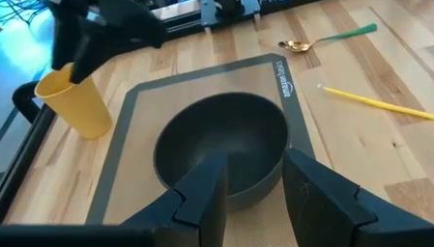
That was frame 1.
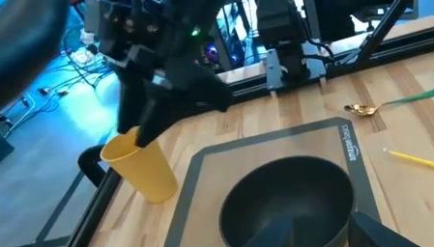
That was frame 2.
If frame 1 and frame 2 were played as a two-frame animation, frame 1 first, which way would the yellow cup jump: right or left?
right
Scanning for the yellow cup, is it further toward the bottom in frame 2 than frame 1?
yes
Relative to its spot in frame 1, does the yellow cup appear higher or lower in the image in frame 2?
lower
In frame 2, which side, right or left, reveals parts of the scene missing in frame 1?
left
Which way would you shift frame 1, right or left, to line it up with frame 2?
right
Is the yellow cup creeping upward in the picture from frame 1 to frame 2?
no
